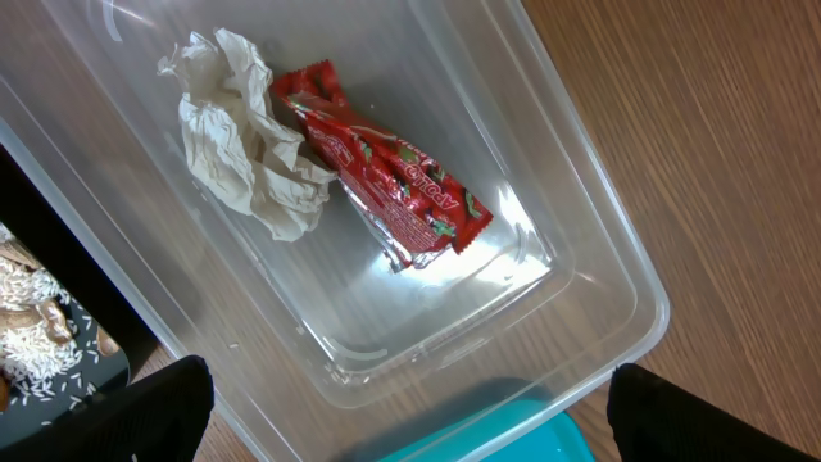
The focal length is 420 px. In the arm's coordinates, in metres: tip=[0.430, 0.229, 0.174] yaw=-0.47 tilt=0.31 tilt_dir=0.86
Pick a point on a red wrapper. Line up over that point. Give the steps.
Red wrapper: at (426, 217)
Spot straight below the gripper: (391, 249)
Error right in the image: about 0.019 m
Error up in the image: about 0.021 m
Image right, in the arm's axes = (cos(yaw), sin(yaw)) = (cos(-0.47), sin(-0.47)) = (0.892, -0.453)
Image up, in the arm's axes = (-sin(yaw), cos(yaw)) = (0.453, 0.892)
Move = error right * image right + error up * image up = 0.019 * (0.892, -0.453) + 0.021 * (0.453, 0.892) = (0.026, 0.010) m
Target = tip + move = (0.430, 0.229) + (0.026, 0.010) = (0.456, 0.239) m
Distance to move = sqrt(0.026^2 + 0.010^2) = 0.028 m
Lined up before moving (within 0.02 m)? 0.028 >= 0.02, so no
